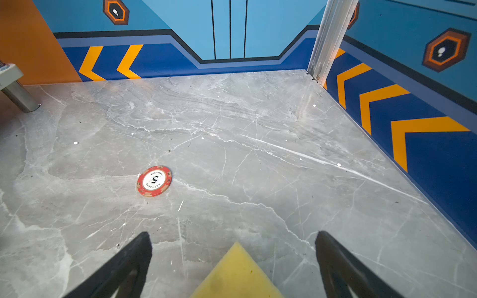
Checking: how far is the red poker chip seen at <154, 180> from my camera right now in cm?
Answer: 20.3
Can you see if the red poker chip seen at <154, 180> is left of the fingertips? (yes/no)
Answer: yes
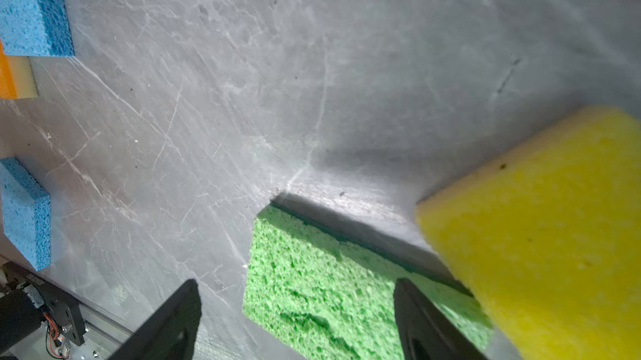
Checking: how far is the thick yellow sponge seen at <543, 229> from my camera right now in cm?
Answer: 8.5
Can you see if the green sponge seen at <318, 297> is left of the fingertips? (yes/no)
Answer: no
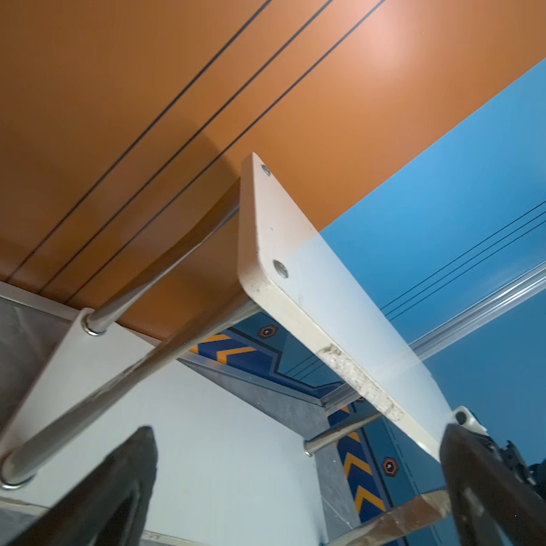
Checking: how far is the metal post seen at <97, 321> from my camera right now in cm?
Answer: 38.3
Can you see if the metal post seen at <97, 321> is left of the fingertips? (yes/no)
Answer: yes
